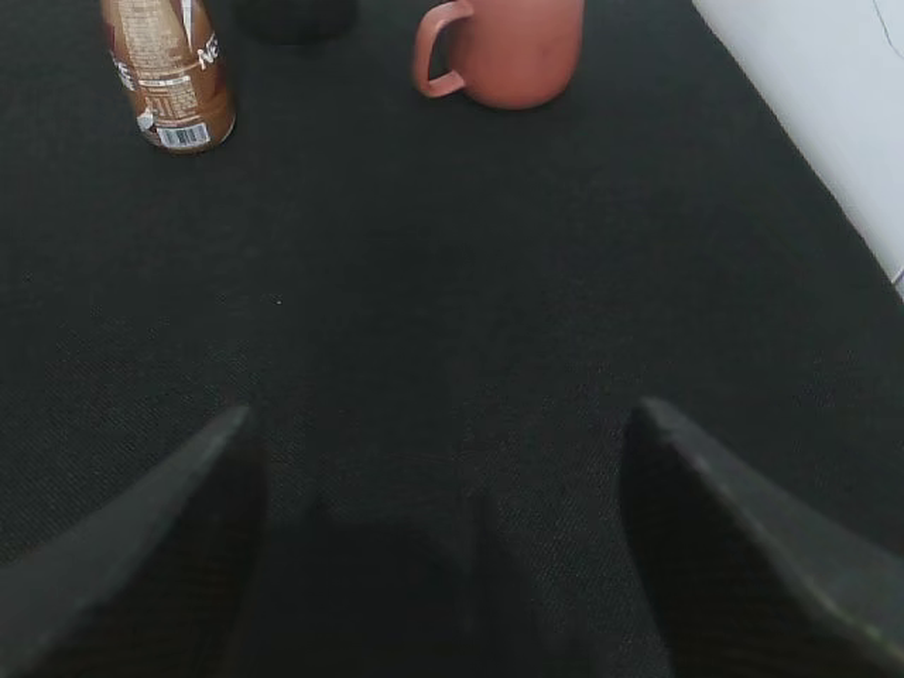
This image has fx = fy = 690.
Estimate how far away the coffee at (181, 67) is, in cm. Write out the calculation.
Actual size: about 5.4 cm
Edges: (122, 83), (219, 58)
Size in the image = sqrt((219 - 122)^2 + (83 - 58)^2) = 100 px
Depth = focal length * actual size / size in the image = 690 * 5.4 / 100 = 37.3 cm
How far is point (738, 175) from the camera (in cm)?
40.2
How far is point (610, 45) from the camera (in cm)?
46.3
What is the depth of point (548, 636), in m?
0.275
